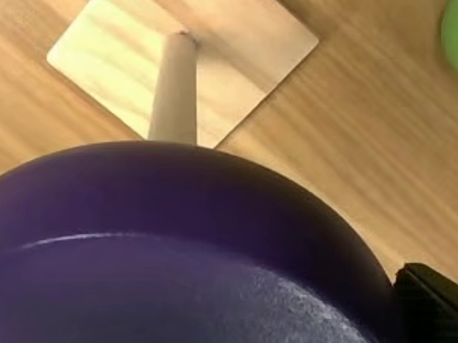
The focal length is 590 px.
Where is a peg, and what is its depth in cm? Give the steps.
Location: (176, 91)
Endpoints: (156, 87), (195, 88)
Size in the image = sqrt((195 - 156)^2 + (88 - 87)^2) = 39 px
True size: about 1.3 cm
Depth = focal length * true size / size in the image = 590 * 1.3 / 39 = 19.7 cm
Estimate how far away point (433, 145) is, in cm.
27.6
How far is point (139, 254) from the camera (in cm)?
6.9
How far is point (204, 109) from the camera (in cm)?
25.8
